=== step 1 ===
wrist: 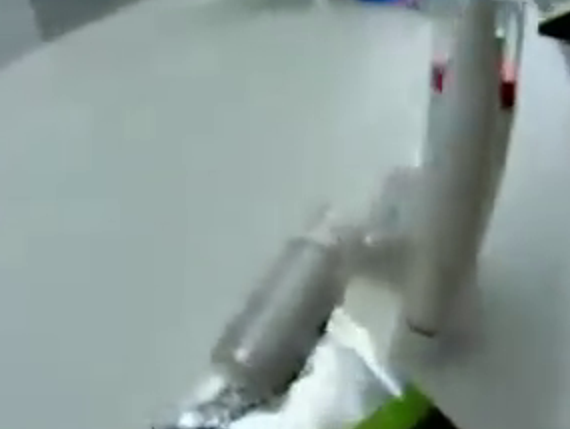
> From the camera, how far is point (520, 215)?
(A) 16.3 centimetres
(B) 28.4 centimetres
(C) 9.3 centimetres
B
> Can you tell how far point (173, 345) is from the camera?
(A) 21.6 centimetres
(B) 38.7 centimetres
A
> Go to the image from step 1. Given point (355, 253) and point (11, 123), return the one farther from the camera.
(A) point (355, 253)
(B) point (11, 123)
B
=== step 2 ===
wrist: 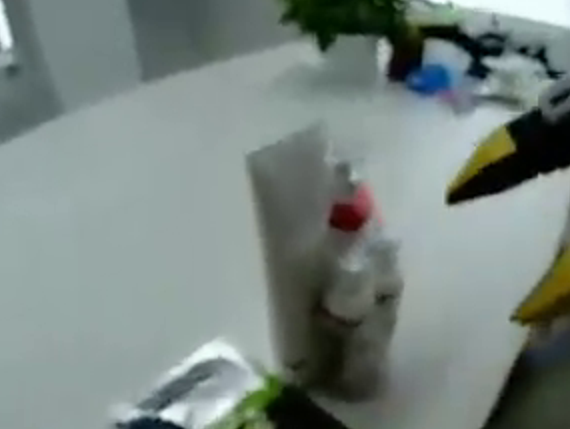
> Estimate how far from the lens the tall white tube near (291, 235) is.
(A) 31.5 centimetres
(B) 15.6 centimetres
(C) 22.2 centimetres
C
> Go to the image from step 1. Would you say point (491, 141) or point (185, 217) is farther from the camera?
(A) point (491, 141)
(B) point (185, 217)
B
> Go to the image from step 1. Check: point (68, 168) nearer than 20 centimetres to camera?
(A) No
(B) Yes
A
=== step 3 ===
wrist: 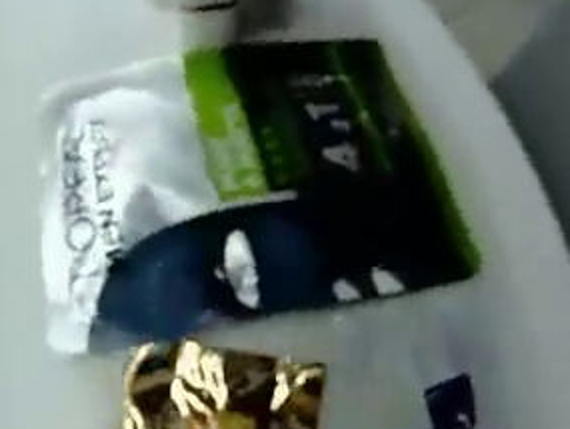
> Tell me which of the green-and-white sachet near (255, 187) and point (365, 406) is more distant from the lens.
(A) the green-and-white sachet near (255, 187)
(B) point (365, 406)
A
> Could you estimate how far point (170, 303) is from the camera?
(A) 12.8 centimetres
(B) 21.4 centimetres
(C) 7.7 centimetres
A
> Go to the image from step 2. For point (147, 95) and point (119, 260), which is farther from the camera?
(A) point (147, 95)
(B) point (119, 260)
A
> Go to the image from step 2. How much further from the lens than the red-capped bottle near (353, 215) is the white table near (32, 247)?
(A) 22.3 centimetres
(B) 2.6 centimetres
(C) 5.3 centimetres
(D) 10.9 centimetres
A
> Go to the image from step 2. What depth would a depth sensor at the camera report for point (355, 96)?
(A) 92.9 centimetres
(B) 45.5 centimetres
A
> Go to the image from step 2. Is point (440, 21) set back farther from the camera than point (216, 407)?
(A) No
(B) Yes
B
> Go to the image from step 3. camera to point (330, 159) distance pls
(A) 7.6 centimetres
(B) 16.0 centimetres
B
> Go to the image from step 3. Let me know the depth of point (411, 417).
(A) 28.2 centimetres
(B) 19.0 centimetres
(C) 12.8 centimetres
C
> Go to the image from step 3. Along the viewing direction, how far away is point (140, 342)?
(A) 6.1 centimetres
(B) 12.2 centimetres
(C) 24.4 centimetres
B
